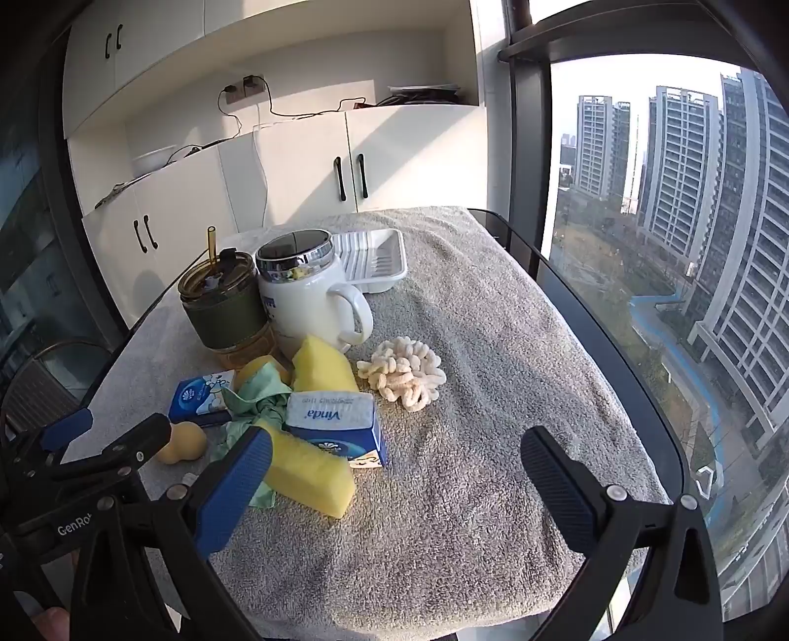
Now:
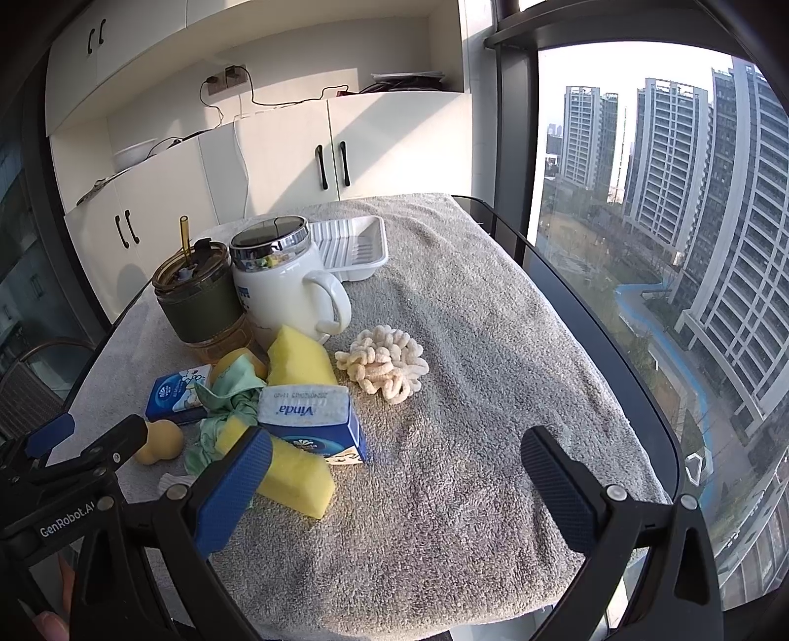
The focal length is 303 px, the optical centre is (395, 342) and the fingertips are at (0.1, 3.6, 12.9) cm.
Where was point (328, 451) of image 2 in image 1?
[351, 454]
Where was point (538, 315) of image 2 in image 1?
[551, 328]
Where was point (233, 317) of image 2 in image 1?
[257, 325]
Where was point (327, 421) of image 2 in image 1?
[353, 426]
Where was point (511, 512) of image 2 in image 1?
[521, 515]
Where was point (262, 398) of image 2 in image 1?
[290, 403]
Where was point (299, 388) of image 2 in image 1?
[326, 394]
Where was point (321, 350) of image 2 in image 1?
[343, 359]
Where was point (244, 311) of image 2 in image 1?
[269, 320]
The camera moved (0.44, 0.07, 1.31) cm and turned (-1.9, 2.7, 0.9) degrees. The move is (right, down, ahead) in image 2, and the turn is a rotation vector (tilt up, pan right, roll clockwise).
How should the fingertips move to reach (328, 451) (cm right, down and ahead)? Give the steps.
In image 1: (351, 454)
Lens distortion: too large to triangulate
Depth ≈ 17.6 cm
Right of the camera ≈ -4.2 cm
Down from the camera ≈ 6.7 cm
Offset = (right, down, depth) - fingertips = (-4.2, 6.7, 17.6) - (0.1, 3.6, 12.9) = (-4.3, 3.1, 4.7) cm
Would closing now pinch that exact spot? no
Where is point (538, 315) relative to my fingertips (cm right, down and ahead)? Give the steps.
In image 1: (551, 328)
Lens distortion: small
Without the rotation = (551, 328) rotated by (1.9, -2.7, -0.9) degrees = (533, 316)
Shift in x = 533 - 538 = -5 px, too small to triangulate
Depth ≈ 30.9 cm
Right of the camera ≈ 15.9 cm
Down from the camera ≈ -3.0 cm
Offset = (right, down, depth) - fingertips = (15.9, -3.0, 30.9) - (0.1, 3.6, 12.9) = (15.8, -6.6, 18.0) cm
Would closing now pinch that exact spot? no
